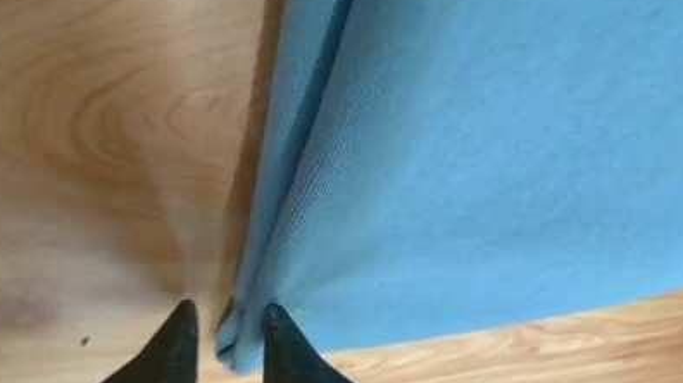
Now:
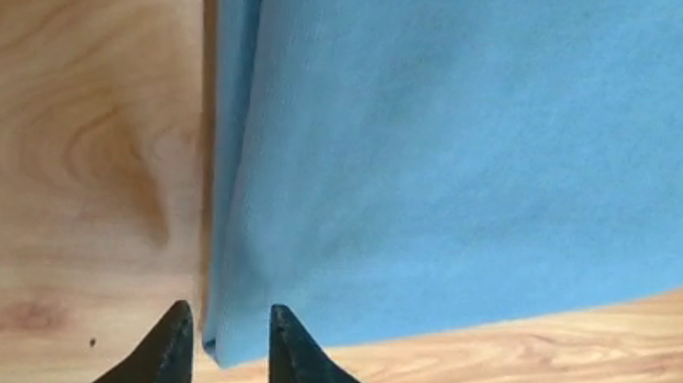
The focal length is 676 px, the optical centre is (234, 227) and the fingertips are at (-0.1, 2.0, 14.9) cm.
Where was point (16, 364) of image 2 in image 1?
out of view
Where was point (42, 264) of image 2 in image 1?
[34, 254]
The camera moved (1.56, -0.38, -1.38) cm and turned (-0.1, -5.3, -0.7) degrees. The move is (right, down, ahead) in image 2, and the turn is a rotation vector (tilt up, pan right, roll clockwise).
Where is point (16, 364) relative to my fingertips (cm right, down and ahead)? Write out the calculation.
Match in image 1: out of view, so can't triangulate
Estimated depth ≈ 16.6 cm
Right of the camera = (x − centre x) × depth ÷ focal length = (16 − 234) × 16.6 ÷ 676 = -5.4 cm
Down from the camera = (y − centre y) × depth ÷ focal length = (364 − 227) × 16.6 ÷ 676 = 3.4 cm
From the fingertips = (right, down, depth) − fingertips = (-5.4, 3.4, 16.6) − (-0.1, 2.0, 14.9) = (-5.3, 1.4, 1.7) cm
Between the fingers? no
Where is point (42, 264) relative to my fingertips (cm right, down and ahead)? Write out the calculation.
Match in image 1: (34, 254)
Lens distortion: small
Corrected for the turn = (34, 254) rotated by (0.1, 5.3, 0.7) degrees = (100, 250)
Shift in x = 100 − 42 = 58 px
Pixels from centre = 100 − 234 = -134 px
Depth = (focal length × move right − pixels from centre × move ahead) ÷ shift = (676 × 1.56 − (-134) × (-1.38)) ÷ 58 = (1054.56 − 184.92) ÷ 58 = 869.64 ÷ 58 = 15.0 cm
Right of the camera = (x − centre x) × depth ÷ focal length = (42 − 234) × 15.0 ÷ 676 = -4.3 cm
Down from the camera = (y − centre y) × depth ÷ focal length = (264 − 227) × 15.0 ÷ 676 = 0.8 cm
From the fingertips = (right, down, depth) − fingertips = (-4.3, 0.8, 15.0) − (-0.1, 2.0, 14.9) = (-4.2, -1.2, 0.1) cm
Between the fingers? maybe
